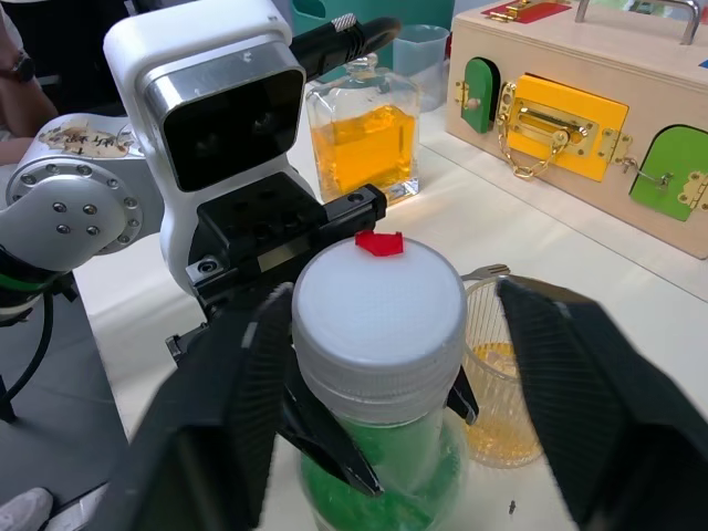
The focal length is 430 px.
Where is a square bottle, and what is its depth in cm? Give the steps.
Pixel: (364, 135)
Edge pixels: (308, 124), (417, 127)
Size in pixels = sqrt((417 - 308)^2 + (127 - 124)^2) = 109 px
Real size: about 9.8 cm
Depth = focal length * real size / size in pixels = 430 * 9.8 / 109 = 38.7 cm
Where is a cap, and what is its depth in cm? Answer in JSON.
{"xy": [378, 306], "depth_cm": 9.6}
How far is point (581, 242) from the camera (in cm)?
38.0
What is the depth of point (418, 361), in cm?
8.8
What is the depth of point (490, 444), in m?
0.240
